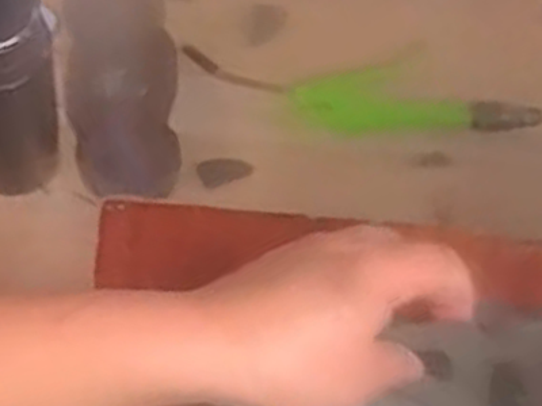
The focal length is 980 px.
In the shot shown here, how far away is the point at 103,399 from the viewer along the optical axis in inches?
13.73

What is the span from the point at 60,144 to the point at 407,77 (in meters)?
0.285

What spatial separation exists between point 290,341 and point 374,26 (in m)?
0.526

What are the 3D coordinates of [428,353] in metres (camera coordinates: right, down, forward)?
(0.066, 0.065, 0.436)

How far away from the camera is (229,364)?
0.355m

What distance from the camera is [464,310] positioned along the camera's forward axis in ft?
1.391

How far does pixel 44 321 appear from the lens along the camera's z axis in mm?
338

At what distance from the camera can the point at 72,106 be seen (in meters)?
0.764

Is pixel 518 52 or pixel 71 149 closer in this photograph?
pixel 71 149

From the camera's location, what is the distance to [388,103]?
82.2 centimetres

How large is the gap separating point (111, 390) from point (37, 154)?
1.440 ft

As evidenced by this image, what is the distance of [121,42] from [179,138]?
9.0 cm

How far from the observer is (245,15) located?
2.750 ft

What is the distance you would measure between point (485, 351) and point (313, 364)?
101mm

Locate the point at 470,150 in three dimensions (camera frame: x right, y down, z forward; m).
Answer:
(0.154, -0.040, 0.825)

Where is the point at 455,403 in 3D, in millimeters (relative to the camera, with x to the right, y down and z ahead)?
(77, 86, 437)

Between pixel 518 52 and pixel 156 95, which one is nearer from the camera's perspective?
pixel 156 95

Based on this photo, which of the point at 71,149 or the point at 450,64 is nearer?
the point at 71,149

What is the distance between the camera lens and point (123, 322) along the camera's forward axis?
343 mm

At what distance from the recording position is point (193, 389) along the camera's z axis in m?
0.354

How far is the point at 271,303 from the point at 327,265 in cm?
2.9
